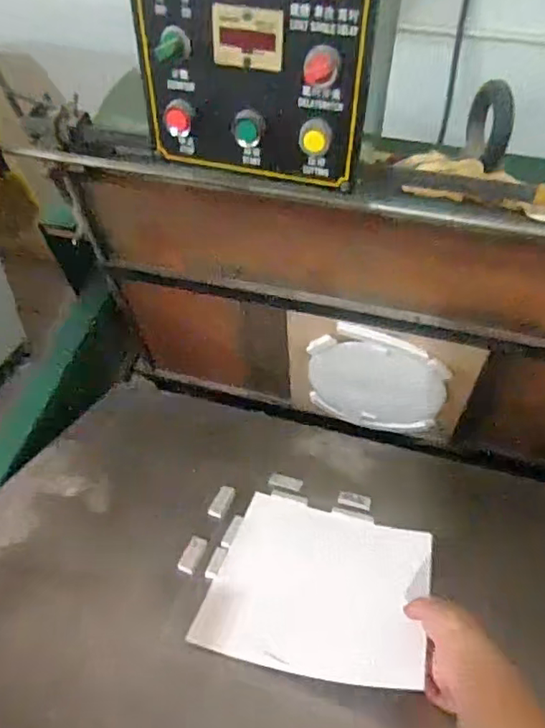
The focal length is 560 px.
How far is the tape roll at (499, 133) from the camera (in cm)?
78.2
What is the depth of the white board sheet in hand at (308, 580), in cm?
69.1
